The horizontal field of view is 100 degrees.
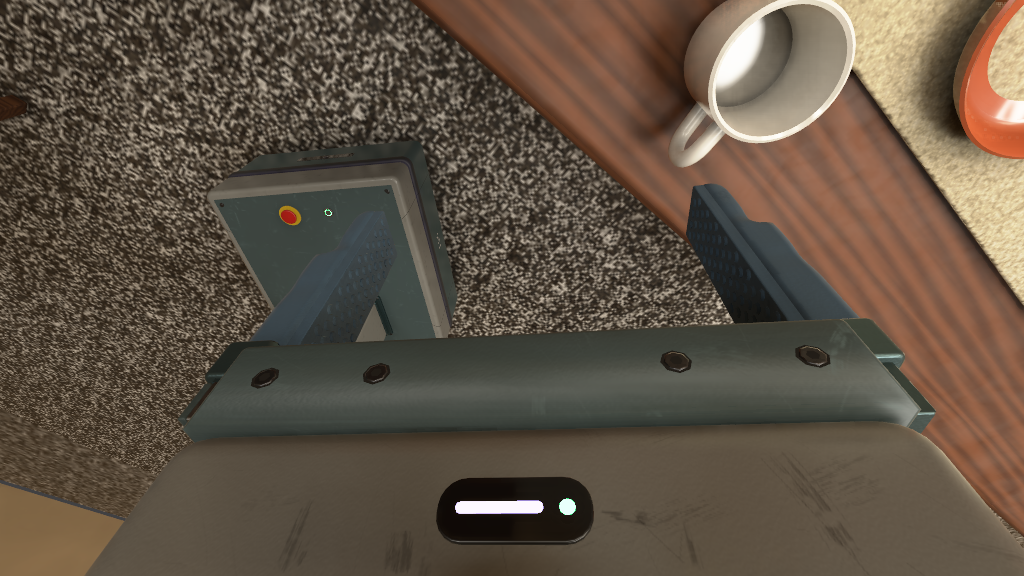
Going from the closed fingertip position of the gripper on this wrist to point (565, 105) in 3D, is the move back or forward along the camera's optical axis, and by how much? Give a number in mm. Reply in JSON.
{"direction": "forward", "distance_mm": 159}

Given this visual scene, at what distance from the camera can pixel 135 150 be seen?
45.82 inches

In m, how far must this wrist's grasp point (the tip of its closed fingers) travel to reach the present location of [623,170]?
0.22

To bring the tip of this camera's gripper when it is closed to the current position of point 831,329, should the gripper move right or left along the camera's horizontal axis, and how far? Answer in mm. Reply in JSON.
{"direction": "right", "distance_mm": 45}

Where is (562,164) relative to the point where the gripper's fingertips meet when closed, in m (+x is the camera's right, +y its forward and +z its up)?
(0.123, 0.967, 0.298)

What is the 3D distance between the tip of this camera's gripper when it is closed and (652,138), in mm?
217

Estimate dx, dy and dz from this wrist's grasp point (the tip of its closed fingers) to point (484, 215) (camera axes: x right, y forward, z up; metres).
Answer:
(-0.087, 1.069, 0.182)

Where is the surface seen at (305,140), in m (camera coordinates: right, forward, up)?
(-0.537, 1.124, 0.384)

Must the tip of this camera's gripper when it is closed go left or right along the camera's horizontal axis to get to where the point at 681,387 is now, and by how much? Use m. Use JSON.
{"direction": "right", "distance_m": 0.017}

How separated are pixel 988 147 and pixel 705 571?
0.41 metres

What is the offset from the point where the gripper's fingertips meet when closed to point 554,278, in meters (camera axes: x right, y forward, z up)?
(0.125, 1.191, 0.005)

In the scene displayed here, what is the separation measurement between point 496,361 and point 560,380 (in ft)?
0.04

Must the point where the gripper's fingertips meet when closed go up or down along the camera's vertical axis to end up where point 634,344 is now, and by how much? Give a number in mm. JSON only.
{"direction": "down", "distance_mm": 34}

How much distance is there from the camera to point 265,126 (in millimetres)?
1107

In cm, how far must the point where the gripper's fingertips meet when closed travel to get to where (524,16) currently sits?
20.1

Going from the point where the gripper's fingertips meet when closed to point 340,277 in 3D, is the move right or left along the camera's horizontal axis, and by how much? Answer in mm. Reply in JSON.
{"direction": "left", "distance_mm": 59}

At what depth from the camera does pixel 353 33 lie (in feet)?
3.18

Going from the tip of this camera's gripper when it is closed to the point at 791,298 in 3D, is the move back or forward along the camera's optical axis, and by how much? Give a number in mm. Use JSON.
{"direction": "back", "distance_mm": 65}

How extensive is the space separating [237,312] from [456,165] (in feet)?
3.21

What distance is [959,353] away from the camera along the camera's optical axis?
0.45 meters
